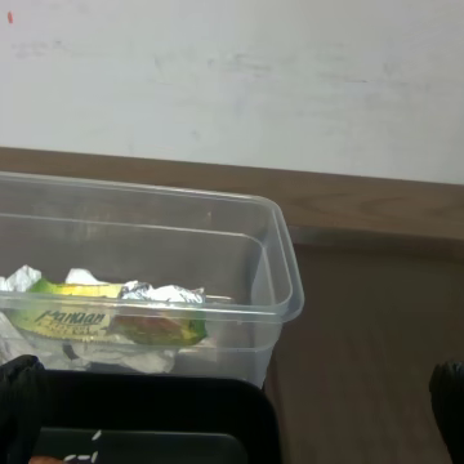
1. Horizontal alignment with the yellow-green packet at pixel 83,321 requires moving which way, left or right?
That's left.
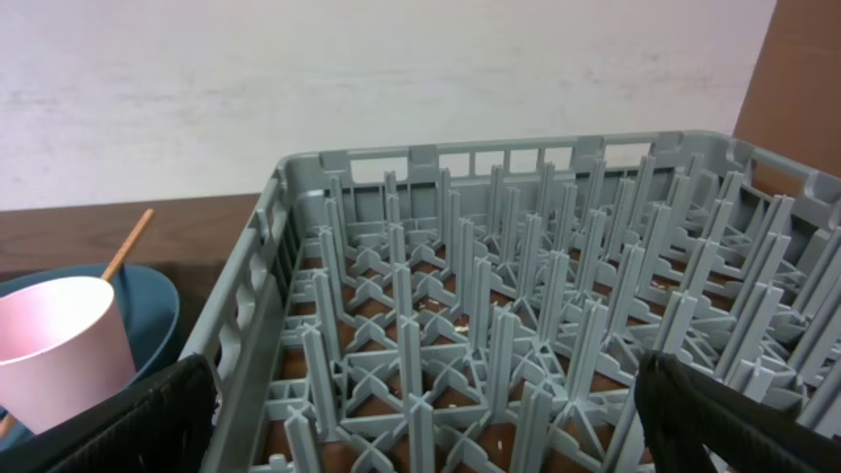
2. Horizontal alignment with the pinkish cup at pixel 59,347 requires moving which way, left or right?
That's left.
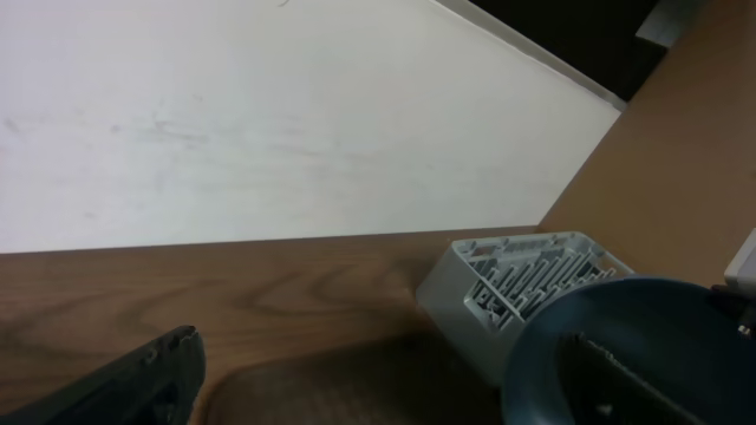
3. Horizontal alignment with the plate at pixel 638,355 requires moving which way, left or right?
That's right.
